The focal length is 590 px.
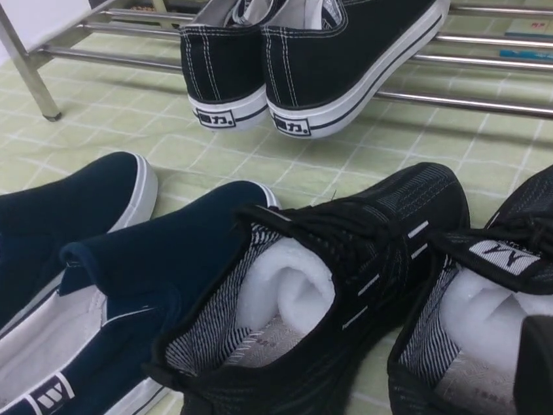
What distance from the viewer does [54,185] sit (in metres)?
0.490

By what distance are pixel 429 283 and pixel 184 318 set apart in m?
0.127

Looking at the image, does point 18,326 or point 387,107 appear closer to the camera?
point 18,326

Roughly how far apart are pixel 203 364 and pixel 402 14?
1.029ft

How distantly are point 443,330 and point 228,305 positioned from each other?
0.121m

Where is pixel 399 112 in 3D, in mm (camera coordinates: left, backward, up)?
(-122, -583, 95)

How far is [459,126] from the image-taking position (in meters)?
0.543

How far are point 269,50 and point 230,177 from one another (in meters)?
0.166

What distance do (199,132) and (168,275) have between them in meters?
0.275

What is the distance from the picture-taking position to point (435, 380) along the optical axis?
1.007ft

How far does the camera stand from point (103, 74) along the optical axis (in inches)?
31.30

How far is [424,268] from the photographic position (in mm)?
376

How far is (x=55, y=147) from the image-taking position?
0.666m

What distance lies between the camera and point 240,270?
1.138ft

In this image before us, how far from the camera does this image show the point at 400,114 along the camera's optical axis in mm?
578

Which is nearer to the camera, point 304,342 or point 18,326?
point 304,342

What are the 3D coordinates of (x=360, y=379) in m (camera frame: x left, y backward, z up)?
(-0.051, -0.358, -0.105)

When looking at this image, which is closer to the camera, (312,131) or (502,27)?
(312,131)

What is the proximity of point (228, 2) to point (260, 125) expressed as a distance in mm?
154

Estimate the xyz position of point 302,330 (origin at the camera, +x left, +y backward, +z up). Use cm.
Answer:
(-1.5, -35.2, -7.3)

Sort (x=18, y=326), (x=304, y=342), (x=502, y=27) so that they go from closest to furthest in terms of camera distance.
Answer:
1. (x=304, y=342)
2. (x=18, y=326)
3. (x=502, y=27)

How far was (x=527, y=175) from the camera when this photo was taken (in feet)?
1.539

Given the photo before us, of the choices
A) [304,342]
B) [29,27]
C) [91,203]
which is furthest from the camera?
[29,27]
